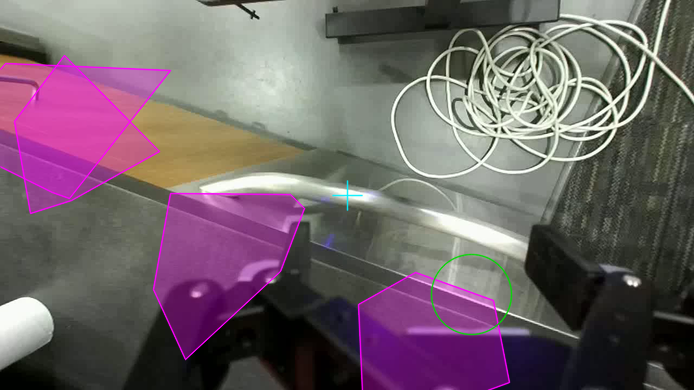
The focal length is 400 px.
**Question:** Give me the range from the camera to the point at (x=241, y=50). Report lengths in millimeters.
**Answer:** 1307

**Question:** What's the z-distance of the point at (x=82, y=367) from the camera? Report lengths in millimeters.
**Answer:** 378

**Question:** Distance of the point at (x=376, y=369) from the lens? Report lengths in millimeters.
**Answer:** 74

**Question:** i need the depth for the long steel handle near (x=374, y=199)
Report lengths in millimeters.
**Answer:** 404

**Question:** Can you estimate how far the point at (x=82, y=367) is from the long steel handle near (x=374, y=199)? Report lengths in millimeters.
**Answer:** 322

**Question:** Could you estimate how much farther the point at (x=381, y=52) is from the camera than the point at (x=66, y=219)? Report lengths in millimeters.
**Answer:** 887

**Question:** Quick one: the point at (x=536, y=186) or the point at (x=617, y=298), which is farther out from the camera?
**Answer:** point at (x=536, y=186)

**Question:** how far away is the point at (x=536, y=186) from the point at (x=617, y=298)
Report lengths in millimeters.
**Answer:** 1260

